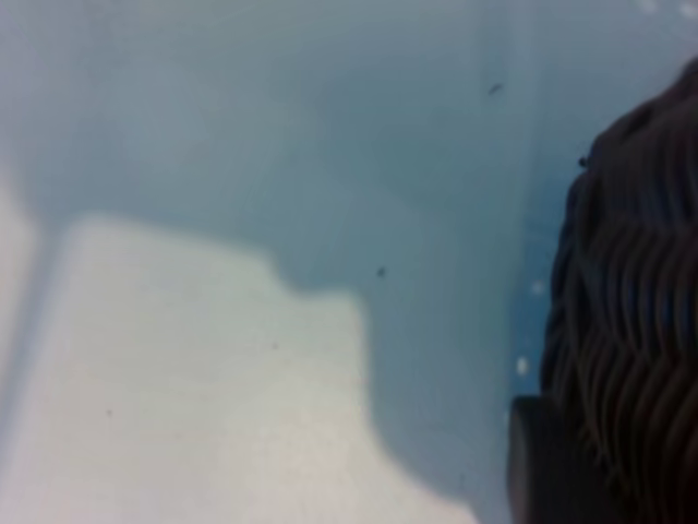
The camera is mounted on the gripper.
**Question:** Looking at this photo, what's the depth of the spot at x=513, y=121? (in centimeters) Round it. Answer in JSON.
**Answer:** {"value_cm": 14}

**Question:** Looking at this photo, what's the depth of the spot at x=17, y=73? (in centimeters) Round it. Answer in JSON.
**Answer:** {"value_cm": 12}

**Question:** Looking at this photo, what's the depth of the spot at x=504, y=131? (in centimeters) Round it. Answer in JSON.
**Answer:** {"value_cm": 14}

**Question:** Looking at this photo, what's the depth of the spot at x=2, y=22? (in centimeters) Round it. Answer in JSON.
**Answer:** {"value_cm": 12}

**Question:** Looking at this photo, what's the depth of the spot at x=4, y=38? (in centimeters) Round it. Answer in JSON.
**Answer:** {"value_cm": 12}

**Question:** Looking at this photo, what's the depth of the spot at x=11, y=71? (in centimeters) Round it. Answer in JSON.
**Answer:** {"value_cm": 12}

